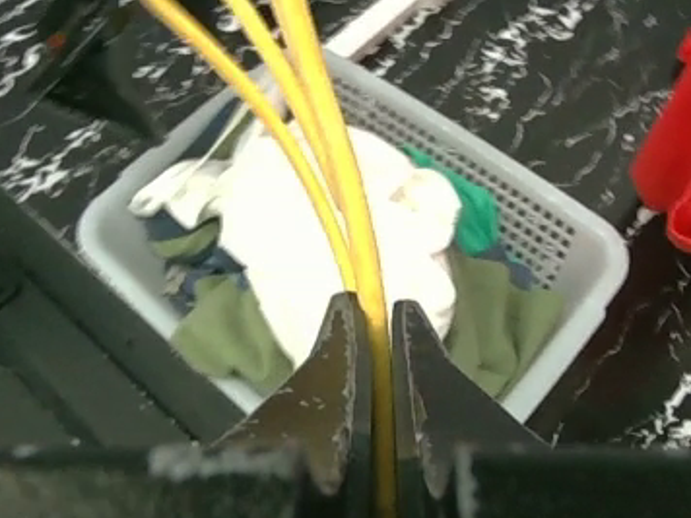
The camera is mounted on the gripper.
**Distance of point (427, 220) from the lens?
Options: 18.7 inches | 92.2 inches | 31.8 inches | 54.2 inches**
18.7 inches

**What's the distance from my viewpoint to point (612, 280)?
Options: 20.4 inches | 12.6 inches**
20.4 inches

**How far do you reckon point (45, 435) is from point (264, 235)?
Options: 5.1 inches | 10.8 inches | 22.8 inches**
10.8 inches

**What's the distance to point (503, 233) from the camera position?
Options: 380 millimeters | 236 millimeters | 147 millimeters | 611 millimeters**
611 millimeters

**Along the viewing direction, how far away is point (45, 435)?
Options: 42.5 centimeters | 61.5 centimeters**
61.5 centimeters

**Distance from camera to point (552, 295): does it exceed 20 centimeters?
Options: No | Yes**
Yes

